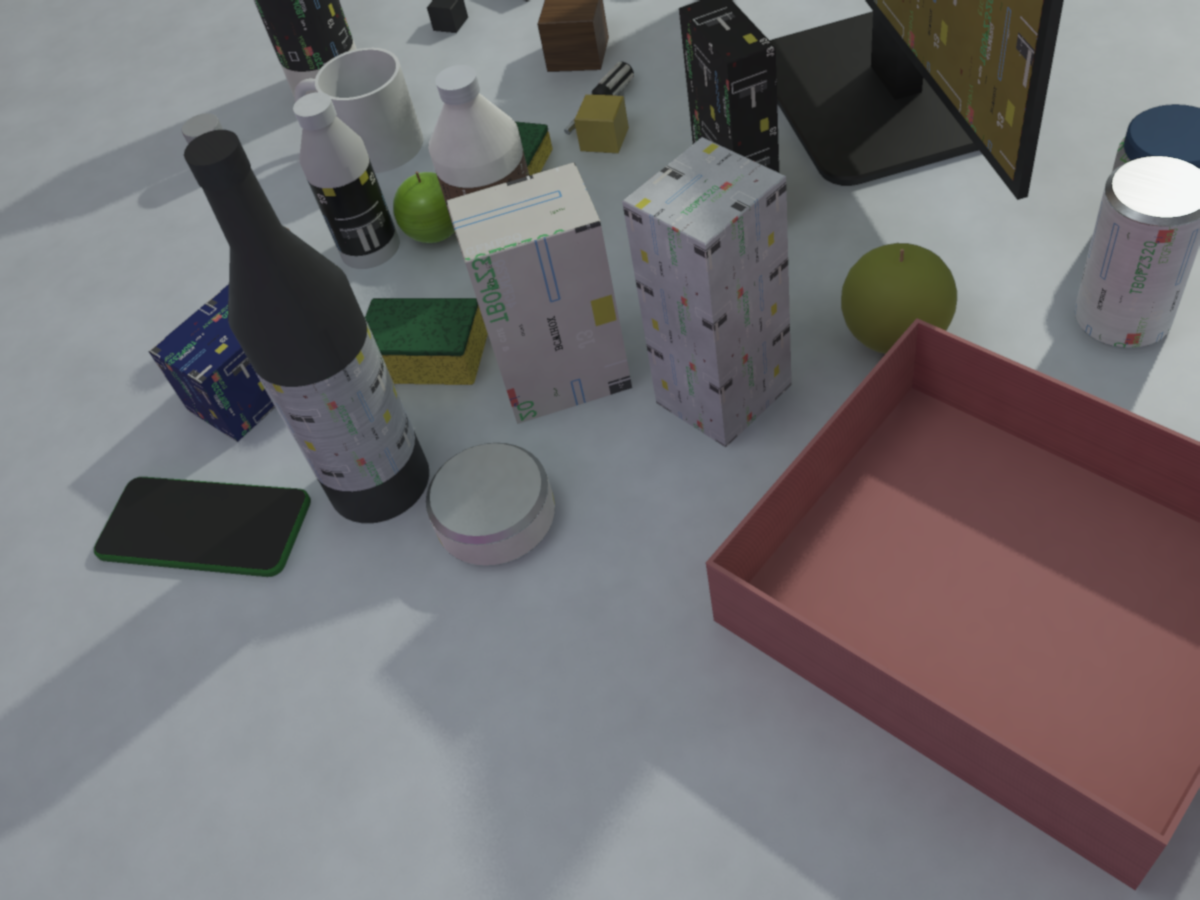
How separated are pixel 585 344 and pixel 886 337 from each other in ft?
0.691

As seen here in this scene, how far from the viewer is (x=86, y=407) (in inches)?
37.04

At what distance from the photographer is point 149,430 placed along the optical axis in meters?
0.914

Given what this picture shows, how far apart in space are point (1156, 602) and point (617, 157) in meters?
0.585

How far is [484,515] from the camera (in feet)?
2.530

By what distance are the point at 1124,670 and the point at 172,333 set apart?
69.4 cm

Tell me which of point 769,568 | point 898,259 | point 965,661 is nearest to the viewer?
point 965,661

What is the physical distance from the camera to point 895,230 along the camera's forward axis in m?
0.928

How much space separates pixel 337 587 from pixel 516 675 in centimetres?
15.0

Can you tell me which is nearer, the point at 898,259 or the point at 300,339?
the point at 300,339

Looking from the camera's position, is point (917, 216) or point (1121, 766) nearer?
point (1121, 766)

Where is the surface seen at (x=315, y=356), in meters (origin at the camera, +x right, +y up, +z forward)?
(-0.170, 0.056, 0.692)

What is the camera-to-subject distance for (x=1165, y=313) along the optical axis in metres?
0.792

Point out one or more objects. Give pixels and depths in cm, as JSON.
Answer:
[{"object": "bottle", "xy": [310, 345], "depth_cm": 68.5}]

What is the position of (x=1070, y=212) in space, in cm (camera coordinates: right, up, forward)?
(37.0, 18.7, 91.1)

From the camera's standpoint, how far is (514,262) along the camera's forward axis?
74.4cm

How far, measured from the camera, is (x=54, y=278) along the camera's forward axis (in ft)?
3.443

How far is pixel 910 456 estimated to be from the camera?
2.587 ft
